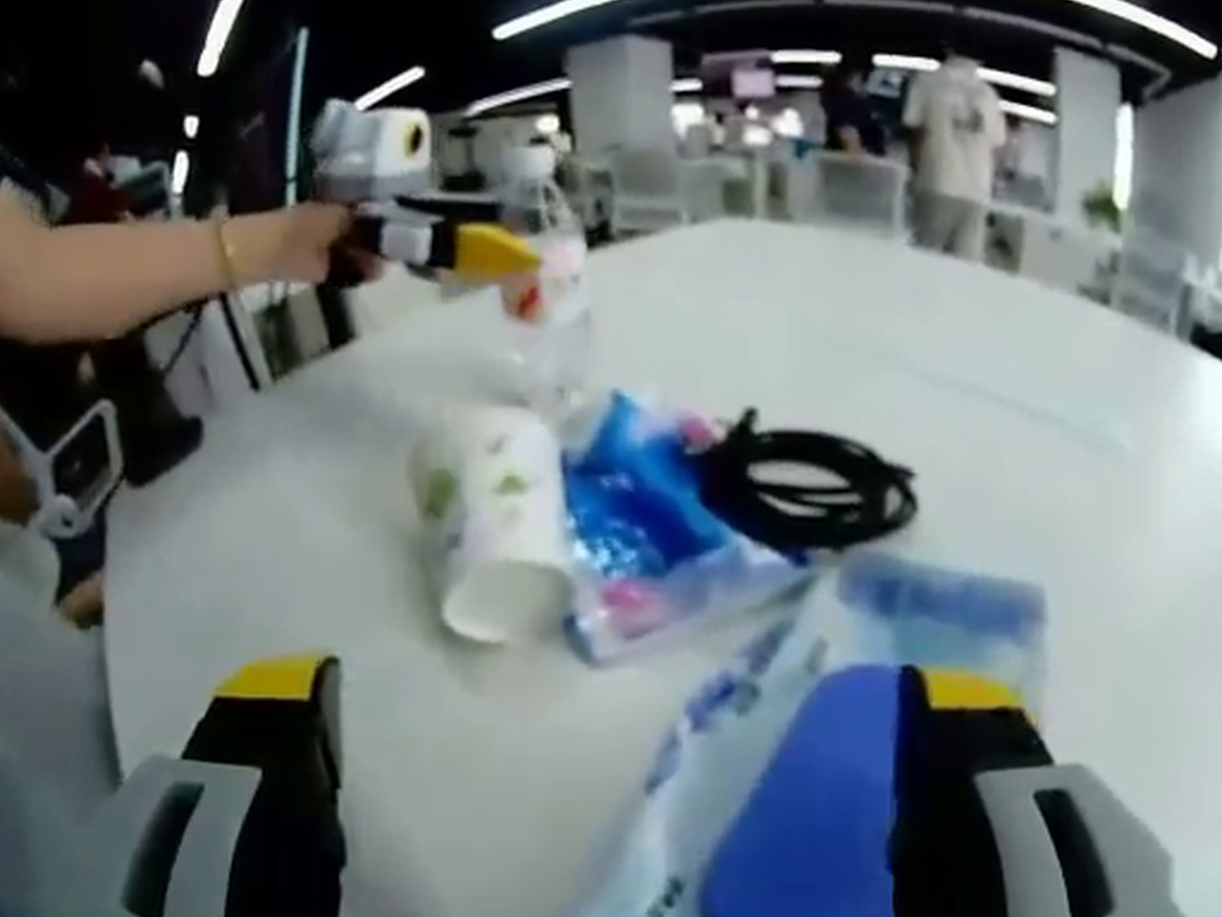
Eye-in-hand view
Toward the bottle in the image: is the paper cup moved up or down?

up

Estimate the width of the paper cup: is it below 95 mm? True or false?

true

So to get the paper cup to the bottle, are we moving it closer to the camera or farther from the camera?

farther

